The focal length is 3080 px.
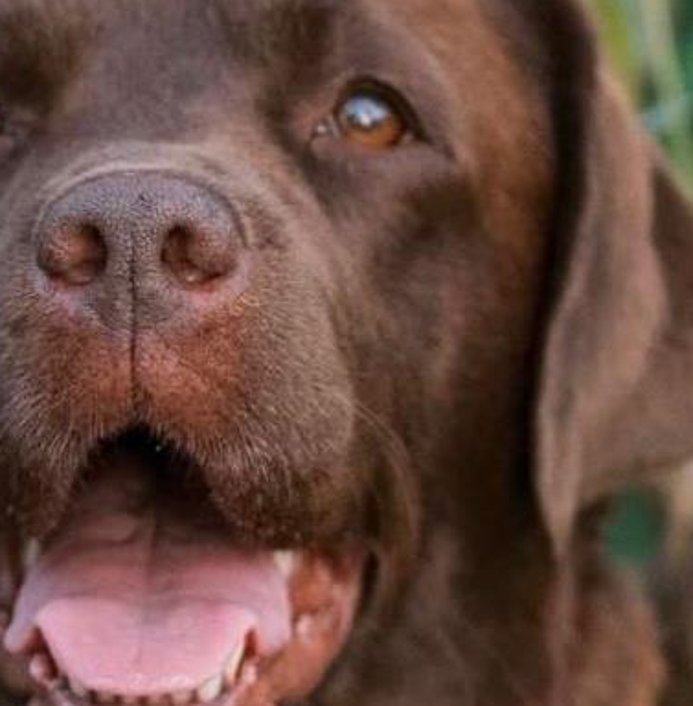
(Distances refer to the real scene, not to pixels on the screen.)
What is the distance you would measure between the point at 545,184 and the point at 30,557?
2.01 ft

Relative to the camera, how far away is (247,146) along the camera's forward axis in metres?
2.64

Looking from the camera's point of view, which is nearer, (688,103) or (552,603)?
(552,603)

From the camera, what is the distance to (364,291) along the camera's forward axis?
2.68 metres

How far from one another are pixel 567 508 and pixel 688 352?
23 centimetres

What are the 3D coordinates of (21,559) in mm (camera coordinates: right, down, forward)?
(-284, 180, 2675)

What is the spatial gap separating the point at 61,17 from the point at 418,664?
67cm

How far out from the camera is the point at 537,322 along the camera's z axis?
287 cm

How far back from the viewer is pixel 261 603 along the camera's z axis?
2.64 m

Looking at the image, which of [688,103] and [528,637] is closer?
[528,637]

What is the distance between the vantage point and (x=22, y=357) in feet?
8.01

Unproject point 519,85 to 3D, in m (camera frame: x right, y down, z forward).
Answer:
(0.16, -0.25, 2.89)

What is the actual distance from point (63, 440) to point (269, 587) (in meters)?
0.28

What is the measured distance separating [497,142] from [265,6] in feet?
0.83

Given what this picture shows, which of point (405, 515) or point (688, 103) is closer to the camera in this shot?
point (405, 515)

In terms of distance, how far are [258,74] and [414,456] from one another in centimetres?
37

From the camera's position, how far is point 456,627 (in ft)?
9.31

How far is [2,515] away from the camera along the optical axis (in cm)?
255

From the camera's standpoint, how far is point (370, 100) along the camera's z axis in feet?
9.01

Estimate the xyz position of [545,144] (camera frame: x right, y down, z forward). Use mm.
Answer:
(185, -195, 2899)

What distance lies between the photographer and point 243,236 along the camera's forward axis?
2.43 metres
